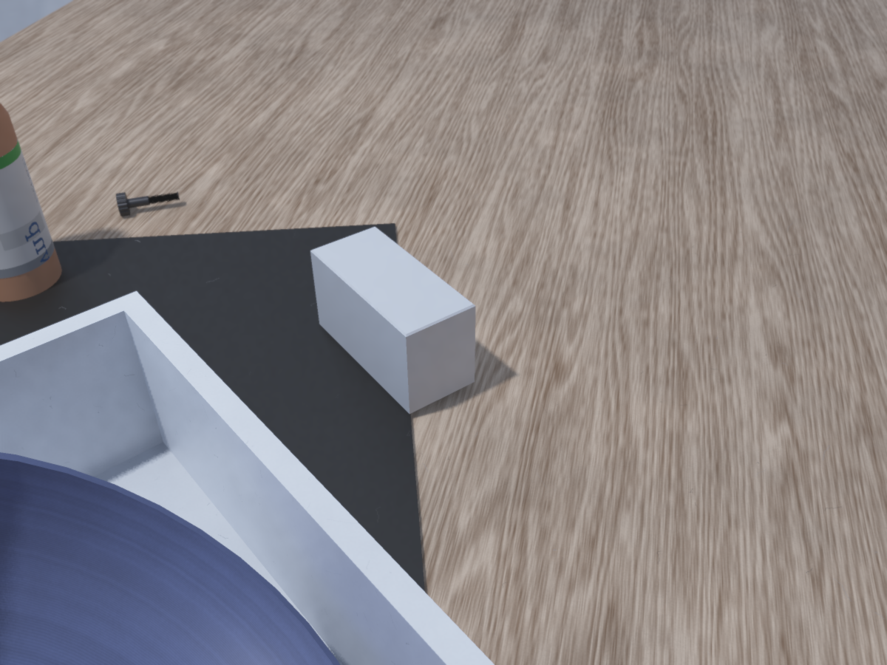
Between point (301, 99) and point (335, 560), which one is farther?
point (301, 99)

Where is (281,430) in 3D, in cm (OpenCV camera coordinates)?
(-7.2, 4.4, 39.0)

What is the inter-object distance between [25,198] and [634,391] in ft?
1.064

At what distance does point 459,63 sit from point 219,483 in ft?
1.669

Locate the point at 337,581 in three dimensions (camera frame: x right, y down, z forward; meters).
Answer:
(-0.032, 0.075, 0.261)

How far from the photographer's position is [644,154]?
60.2 cm

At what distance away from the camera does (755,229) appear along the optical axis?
52.4cm

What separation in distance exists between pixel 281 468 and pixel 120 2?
763 millimetres

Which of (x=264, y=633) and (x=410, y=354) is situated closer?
(x=264, y=633)

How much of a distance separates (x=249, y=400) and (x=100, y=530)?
0.145 metres

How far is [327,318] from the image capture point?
437 mm

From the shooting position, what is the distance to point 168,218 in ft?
1.776

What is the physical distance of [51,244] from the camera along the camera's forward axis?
1.567 ft

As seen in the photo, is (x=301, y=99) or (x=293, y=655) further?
(x=301, y=99)

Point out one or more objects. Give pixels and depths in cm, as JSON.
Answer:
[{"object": "box", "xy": [395, 318], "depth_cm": 37.7}]

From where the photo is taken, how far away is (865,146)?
0.608m

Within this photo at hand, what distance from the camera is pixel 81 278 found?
1.595 ft

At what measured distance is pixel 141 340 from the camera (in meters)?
0.334
